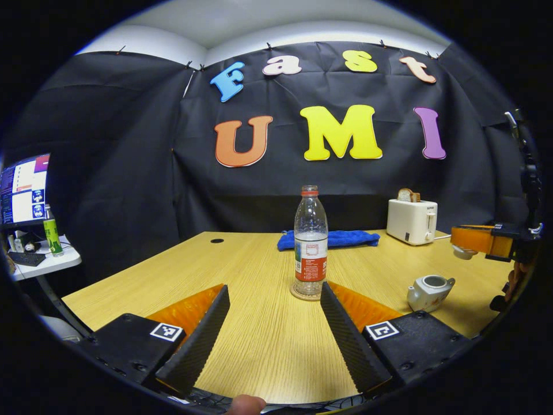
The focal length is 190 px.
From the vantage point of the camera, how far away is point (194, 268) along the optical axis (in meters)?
0.405

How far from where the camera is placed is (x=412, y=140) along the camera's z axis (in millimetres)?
621

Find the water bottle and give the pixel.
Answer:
(311, 248)

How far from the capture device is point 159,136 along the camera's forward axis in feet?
2.487

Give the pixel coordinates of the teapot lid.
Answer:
[464,253]

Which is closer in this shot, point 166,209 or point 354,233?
point 354,233

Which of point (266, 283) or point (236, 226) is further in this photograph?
point (236, 226)

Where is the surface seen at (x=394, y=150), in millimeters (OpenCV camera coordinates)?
(507, -282, 644)

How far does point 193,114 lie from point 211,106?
0.365ft

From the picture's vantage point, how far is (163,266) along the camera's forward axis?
405mm

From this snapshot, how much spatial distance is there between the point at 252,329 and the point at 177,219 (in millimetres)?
789

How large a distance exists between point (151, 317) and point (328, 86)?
3.240 feet

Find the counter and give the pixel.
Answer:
(256, 357)

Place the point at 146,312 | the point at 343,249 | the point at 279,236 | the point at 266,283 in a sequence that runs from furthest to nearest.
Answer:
the point at 279,236 > the point at 343,249 > the point at 266,283 > the point at 146,312

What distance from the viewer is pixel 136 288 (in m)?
0.274

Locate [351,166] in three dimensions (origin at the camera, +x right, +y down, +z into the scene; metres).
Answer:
(0.301, -0.187, 0.680)

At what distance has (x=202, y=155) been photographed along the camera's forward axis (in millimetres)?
800

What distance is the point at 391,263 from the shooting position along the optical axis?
1.242 feet

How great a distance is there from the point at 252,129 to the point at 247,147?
100mm

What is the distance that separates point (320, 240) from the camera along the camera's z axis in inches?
10.90

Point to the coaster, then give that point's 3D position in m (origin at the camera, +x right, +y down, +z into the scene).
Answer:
[307,298], at (0.052, 0.176, 0.274)
